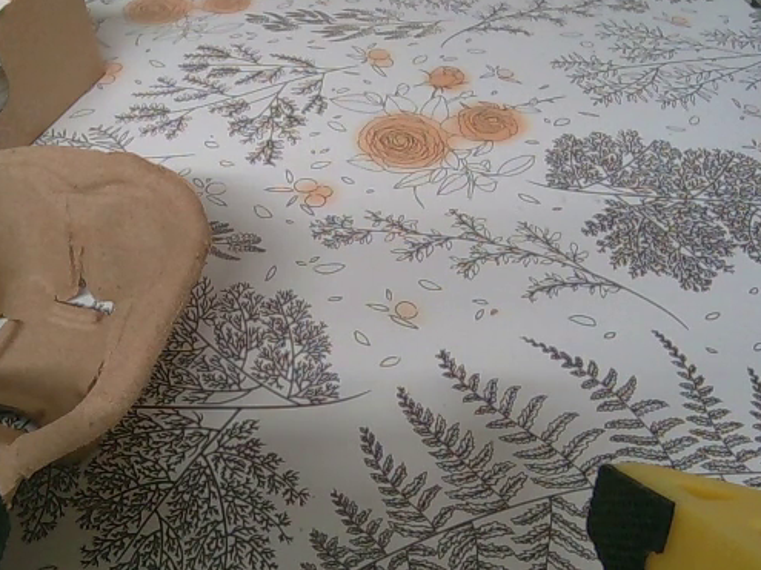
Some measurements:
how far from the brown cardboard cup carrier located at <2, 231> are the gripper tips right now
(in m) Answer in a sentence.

The distance separating the brown cardboard cup carrier located at <2, 231> from the fingertips is 0.152 meters.

